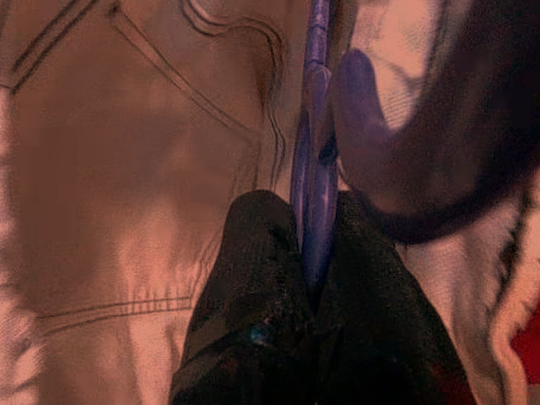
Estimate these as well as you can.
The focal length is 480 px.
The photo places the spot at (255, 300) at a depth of 6.3 centimetres.
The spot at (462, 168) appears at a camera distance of 6.3 centimetres.
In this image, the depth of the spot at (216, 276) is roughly 6.9 centimetres.
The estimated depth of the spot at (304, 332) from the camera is 6.4 centimetres.
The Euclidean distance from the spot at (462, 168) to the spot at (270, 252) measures 2.9 centimetres.
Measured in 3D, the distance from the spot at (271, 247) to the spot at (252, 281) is 0.8 centimetres.
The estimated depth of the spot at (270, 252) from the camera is 7.1 centimetres.
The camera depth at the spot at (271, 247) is 7.1 centimetres.
